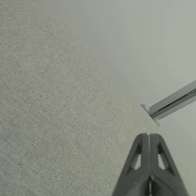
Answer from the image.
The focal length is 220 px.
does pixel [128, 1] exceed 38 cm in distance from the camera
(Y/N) Y
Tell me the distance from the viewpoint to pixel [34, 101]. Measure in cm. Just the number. 24.2
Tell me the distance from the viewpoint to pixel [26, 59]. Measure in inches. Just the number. 10.7
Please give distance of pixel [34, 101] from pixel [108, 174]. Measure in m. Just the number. 0.112
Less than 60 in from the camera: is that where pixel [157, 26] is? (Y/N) Y
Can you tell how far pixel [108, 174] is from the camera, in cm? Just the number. 25.3
